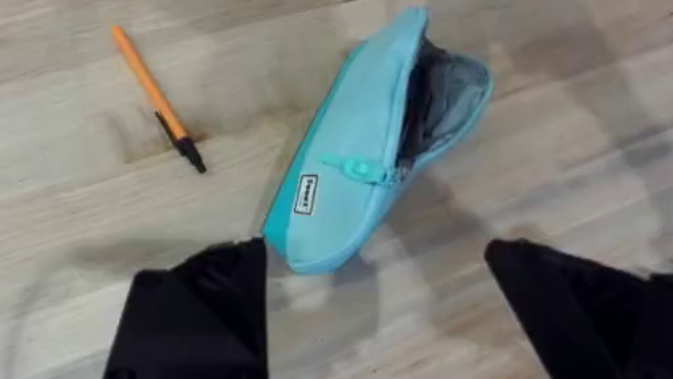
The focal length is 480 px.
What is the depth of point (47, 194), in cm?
38.7
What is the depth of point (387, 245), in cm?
44.2
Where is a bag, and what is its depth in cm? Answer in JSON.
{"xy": [359, 158], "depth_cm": 35.0}
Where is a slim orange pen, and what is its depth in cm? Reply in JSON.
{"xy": [156, 101], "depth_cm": 40.6}
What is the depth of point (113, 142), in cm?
40.2
